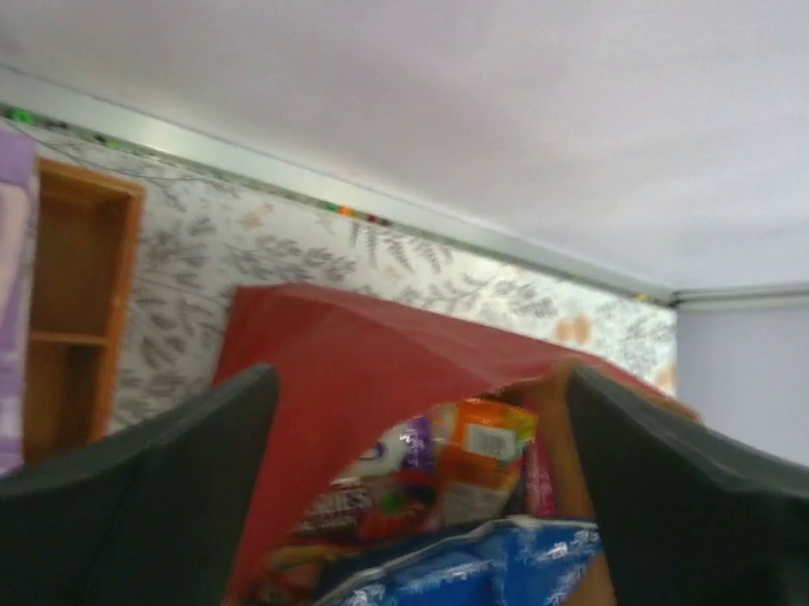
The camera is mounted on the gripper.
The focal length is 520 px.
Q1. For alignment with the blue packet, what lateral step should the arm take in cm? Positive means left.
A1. -4.2

